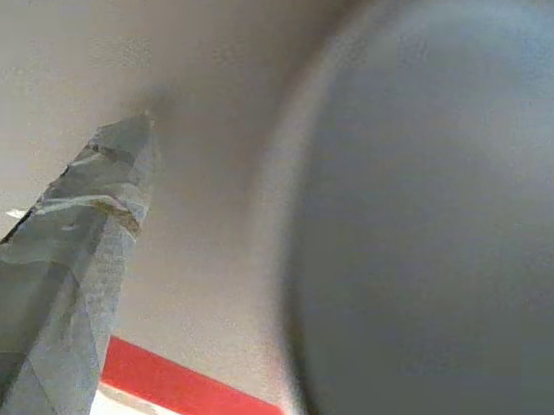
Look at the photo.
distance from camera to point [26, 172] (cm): 12.5
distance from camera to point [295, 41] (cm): 14.9
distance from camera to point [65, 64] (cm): 12.7
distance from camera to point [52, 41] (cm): 12.6
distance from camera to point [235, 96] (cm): 14.3
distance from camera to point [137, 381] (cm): 13.8
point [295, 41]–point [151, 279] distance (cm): 6.4
